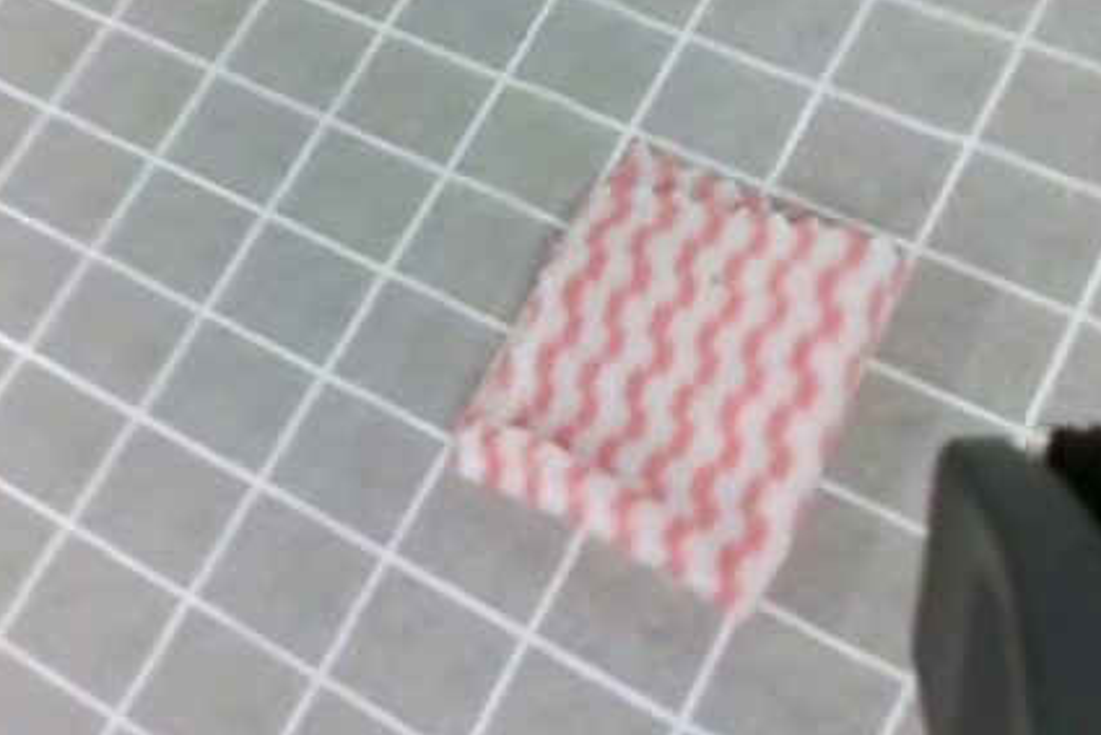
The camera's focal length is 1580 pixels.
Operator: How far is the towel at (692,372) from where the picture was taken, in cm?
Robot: 46.6
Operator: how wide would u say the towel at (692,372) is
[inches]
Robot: 3.9
